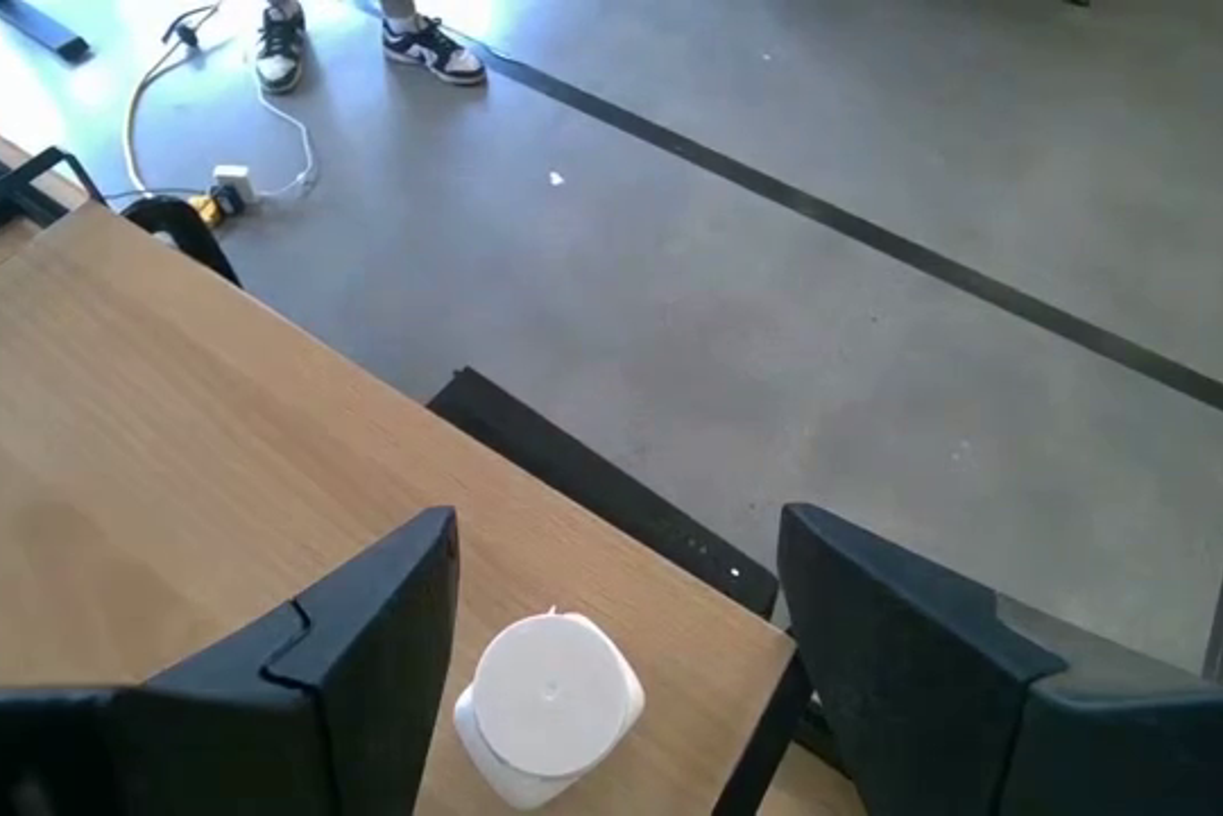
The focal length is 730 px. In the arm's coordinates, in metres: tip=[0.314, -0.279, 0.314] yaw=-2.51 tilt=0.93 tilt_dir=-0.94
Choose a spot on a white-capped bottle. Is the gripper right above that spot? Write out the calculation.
White-capped bottle: at (546, 694)
Where the gripper would land: (604, 675)
Gap right in the picture ≈ -0.014 m
Gap up in the picture ≈ -0.004 m
Picture right, in the arm's axes = (cos(yaw), sin(yaw)) = (cos(-2.51), sin(-2.51)) = (-0.807, -0.590)
Picture up, in the arm's axes = (-sin(yaw), cos(yaw)) = (0.590, -0.807)
Move = gap right × picture right + gap up × picture up = -0.014 × (-0.807, -0.590) + (-0.004) × (0.590, -0.807) = (0.009, 0.011) m
Target = tip + move = (0.314, -0.279) + (0.009, 0.011) = (0.323, -0.268) m
Length of the move = √(0.009² + 0.011²) = 0.014 m
Lined up (within 0.02 m)? 0.014 < 0.02, so yes
